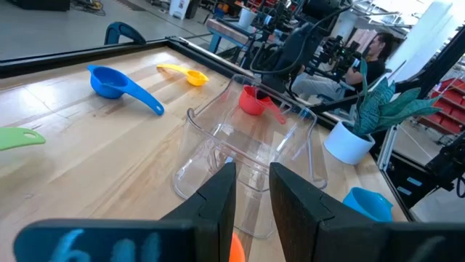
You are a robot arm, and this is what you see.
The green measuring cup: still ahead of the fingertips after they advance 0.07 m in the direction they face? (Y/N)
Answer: Y.
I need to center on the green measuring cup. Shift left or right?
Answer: I'd say left.
